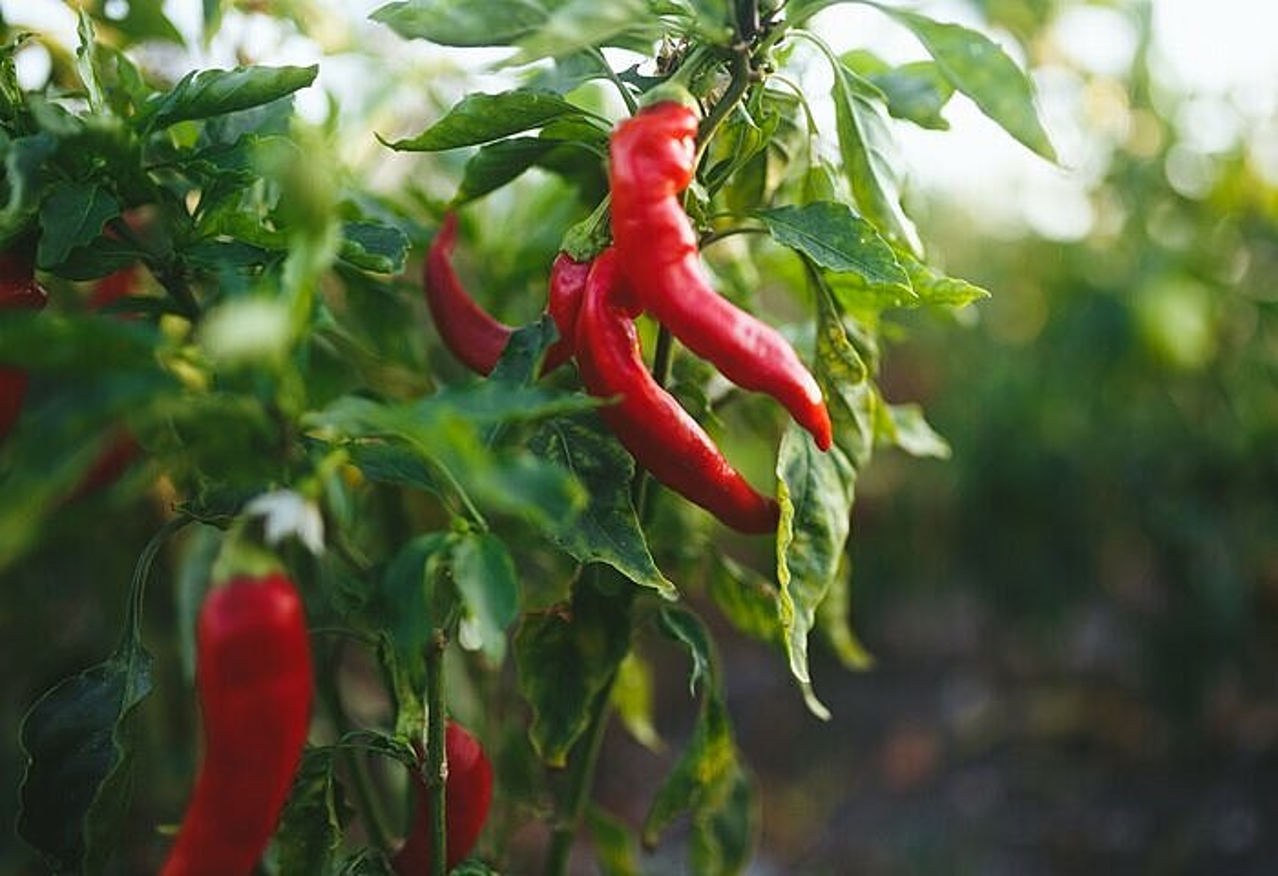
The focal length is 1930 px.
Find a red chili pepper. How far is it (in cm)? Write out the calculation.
Position in the image: (683, 271)
Endpoints: (618, 128), (818, 446)
Span in the image = √((818 − 618)² + (446 − 128)²) = 376 px
Physical span ≈ 10.6 cm
Depth = focal length × physical span / span in the image = 1930 × 10.6 / 376 = 54.4 cm
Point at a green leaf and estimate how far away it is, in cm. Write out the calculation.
Position in the image: (809, 541)
Endpoints: (809, 438), (809, 709)
Span in the image = 709 − 438 = 271 px
Physical span ≈ 8.4 cm
Depth = focal length × physical span / span in the image = 1930 × 8.4 / 271 = 59.8 cm
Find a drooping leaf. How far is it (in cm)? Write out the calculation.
Position in the image: (490, 119)
Endpoints: (389, 145), (577, 106)
Span in the image = √((577 − 389)² + (145 − 106)²) = 192 px
Physical span ≈ 5.8 cm
Depth = focal length × physical span / span in the image = 1930 × 5.8 / 192 = 58.3 cm
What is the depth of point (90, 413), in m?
0.462
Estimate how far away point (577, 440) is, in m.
0.582
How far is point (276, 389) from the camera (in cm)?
48.9
